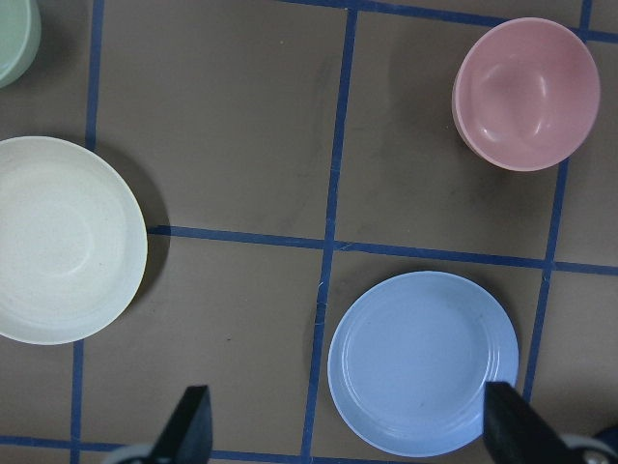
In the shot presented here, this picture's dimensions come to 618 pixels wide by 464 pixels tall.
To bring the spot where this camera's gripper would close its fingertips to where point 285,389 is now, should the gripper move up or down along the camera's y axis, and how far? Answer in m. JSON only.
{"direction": "down", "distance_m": 0.111}

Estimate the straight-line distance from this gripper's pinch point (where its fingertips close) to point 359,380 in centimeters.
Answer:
34.0

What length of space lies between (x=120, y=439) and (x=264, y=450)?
0.155 meters

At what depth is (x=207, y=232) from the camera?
0.459 meters

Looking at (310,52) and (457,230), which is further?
(457,230)

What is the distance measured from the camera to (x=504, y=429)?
0.130m

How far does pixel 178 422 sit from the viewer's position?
0.122 m

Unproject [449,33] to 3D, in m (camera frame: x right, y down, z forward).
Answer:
(0.139, -0.199, 0.450)

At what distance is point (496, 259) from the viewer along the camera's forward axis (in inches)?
18.88

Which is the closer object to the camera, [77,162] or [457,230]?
[77,162]

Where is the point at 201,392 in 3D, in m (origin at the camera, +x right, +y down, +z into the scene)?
(-0.035, 0.051, 0.143)

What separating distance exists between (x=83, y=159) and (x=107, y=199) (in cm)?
4.3

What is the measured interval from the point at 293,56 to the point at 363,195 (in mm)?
155

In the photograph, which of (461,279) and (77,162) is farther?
(461,279)

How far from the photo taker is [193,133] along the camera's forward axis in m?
0.448

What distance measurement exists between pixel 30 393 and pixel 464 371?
1.521 ft

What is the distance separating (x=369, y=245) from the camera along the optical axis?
471 millimetres

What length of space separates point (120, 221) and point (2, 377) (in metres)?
0.212

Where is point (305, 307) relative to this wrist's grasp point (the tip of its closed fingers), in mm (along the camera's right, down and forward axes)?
(-17, 22, 315)

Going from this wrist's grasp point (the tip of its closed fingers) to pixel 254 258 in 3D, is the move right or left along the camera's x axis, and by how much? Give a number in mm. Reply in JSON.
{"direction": "left", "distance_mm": 70}

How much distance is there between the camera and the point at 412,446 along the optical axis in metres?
0.484

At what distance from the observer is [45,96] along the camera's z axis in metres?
0.437

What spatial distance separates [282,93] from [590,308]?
1.327 ft

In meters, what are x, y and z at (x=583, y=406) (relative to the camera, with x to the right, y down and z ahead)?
(0.307, 0.197, 0.503)

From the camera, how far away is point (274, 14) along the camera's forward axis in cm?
44.0
